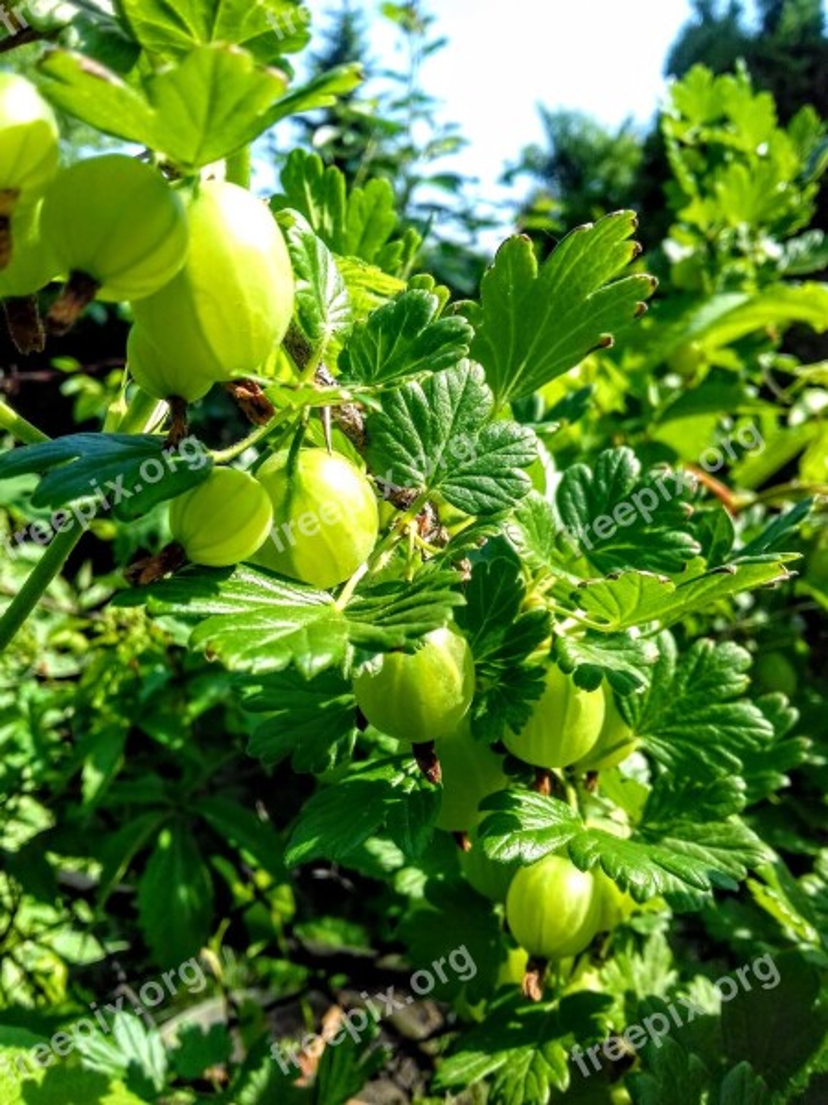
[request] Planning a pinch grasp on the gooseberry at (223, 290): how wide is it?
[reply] 1.9 centimetres.
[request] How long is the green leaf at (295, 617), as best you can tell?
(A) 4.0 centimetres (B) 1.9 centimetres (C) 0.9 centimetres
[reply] A
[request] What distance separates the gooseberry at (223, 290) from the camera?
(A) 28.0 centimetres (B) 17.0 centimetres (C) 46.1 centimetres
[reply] B
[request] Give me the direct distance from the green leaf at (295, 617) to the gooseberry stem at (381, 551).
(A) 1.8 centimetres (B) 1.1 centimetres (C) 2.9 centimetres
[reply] C
